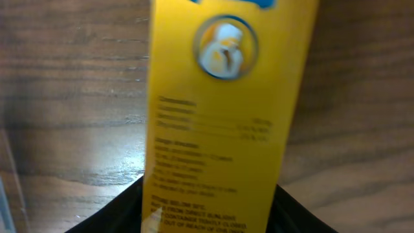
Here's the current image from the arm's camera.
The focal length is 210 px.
Q1. Between the spot at pixel (80,176) and the spot at pixel (38,190), how far is it, in inches?
A1. around 1.3in

Q2. What distance separates the box @ (226,117) from the camera, in inches?
A2. around 2.2in

Q3. depth of the spot at pixel (268,65)
Give it in inches.
A3. around 2.1in

Q4. distance camera the spot at pixel (255,72)
Give it in inches.
A4. around 2.1in

Q5. the camera and the spot at pixel (26,93) less than 3in apart? Return a boolean.
A5. false

Q6. Give the depth of the spot at pixel (39,66) relative to the camera. Give it in inches.
A6. around 4.6in

Q7. From where this photo was taken, how far away is the spot at pixel (80,176), in inches?
A7. around 5.1in

